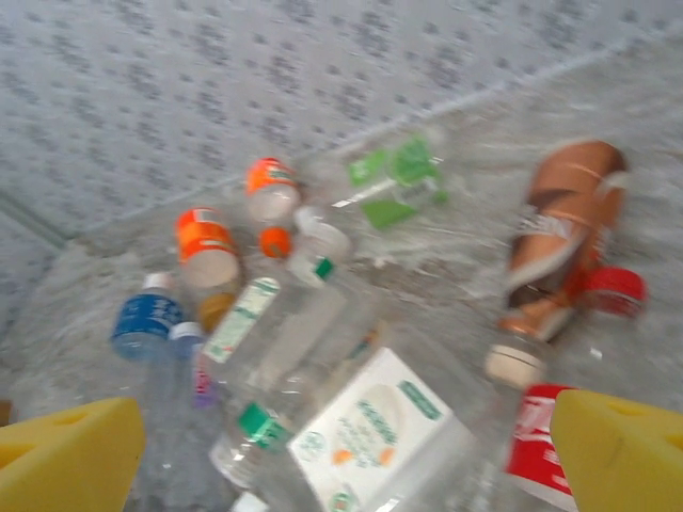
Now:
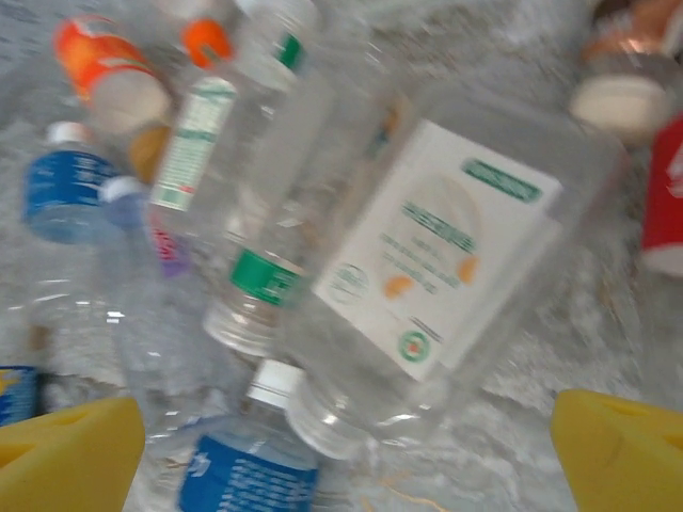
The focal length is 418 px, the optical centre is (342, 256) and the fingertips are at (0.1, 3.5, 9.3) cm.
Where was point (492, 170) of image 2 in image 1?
[417, 393]
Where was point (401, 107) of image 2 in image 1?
[381, 327]
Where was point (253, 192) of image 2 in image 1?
[272, 361]
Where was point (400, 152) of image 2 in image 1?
[365, 363]
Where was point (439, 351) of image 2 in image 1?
out of view
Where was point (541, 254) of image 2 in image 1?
[433, 457]
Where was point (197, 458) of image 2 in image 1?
out of view
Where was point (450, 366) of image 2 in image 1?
out of view
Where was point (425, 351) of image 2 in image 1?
[347, 509]
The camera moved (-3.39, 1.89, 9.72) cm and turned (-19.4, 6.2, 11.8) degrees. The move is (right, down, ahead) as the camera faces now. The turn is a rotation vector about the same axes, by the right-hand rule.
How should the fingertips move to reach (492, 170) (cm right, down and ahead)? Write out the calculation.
In image 1: (417, 393)
Lens distortion: small
Without the rotation = (417, 393) rotated by (19.4, -6.2, -11.8) degrees = (379, 234)
Shift in x = 379 − 492 = -113 px
Pixels from centre = 379 − 342 = 37 px
Depth = (focal length × move right − pixels from centre × move ahead) / shift = (418 × (-3.39) − 37 × 9.72) / (-113) = (-1417.02 − 359.64) / (-113) = -1776.66 / (-113) = 15.7 cm
Right of the camera = (x − centre x) × depth / focal length = (492 − 342) × 15.7 / 418 = 5.6 cm
Down from the camera = (y − centre y) × depth / focal length = (170 − 256) × 15.7 / 418 = -3.2 cm
Offset = (right, down, depth) − fingertips = (5.6, -3.2, 15.7) − (0.1, 3.5, 9.3) = (5.5, -6.7, 6.4) cm
Between the fingers? no
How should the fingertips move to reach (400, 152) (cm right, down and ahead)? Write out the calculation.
In image 1: (365, 363)
Lens distortion: small
Without the rotation = (365, 363) rotated by (19.4, -6.2, -11.8) degrees = (326, 218)
Shift in x = 326 − 400 = -74 px
Pixels from centre = 326 − 342 = -16 px
Depth = (focal length × move right − pixels from centre × move ahead) / shift = (418 × (-3.39) − (-16) × 9.72) / (-74) = (-1417.02 − (-155.52)) / (-74) = -1261.5 / (-74) = 17.0 cm
Right of the camera = (x − centre x) × depth / focal length = (400 − 342) × 17.0 / 418 = 2.4 cm
Down from the camera = (y − centre y) × depth / focal length = (152 − 256) × 17.0 / 418 = -4.2 cm
Offset = (right, down, depth) − fingertips = (2.4, -4.2, 17.0) − (0.1, 3.5, 9.3) = (2.3, -7.7, 7.7) cm
Between the fingers? no
